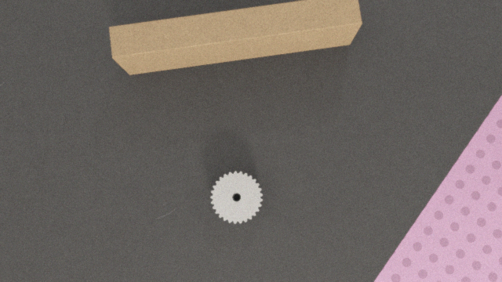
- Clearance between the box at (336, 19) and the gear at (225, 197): 4 in
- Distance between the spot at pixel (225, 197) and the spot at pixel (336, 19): 7 in
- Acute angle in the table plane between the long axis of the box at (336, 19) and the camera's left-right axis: 8 degrees
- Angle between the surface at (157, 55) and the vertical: 1 degree
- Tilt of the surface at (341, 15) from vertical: 90 degrees
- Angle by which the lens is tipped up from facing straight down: 7 degrees
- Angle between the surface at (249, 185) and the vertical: 90 degrees
